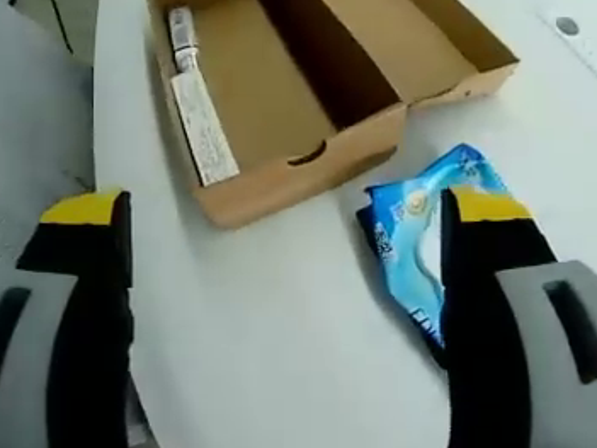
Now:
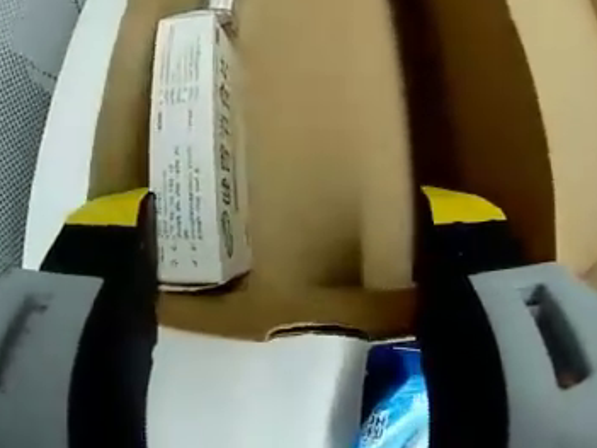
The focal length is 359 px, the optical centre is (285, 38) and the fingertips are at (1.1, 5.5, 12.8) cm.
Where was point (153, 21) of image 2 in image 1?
[166, 82]
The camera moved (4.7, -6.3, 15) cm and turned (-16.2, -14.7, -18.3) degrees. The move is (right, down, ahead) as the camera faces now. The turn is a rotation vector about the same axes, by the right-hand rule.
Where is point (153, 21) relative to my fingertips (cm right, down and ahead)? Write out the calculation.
In image 1: (166, 82)
Lens distortion: small
Corrected for the turn = (166, 82) rotated by (16.2, 14.7, 18.3) degrees = (269, -43)
Disparity in x = 269 - 153 = 116 px
Pixels from centre = 269 - 285 = -16 px
Depth = (focal length * move right - pixels from centre * move ahead) / disparity = (359 * 4.7 - (-16) * 15) / 116 = (1687.3 - (-240)) / 116 = 1927.3 / 116 = 16.6 cm
Right of the camera ≈ -6.4 cm
Down from the camera ≈ -0.8 cm
From the fingertips = (right, down, depth) - fingertips = (-6.4, -0.8, 16.6) - (1.1, 5.5, 12.8) = (-7.5, -6.3, 3.8) cm
Would the fingertips close on that exact spot? no
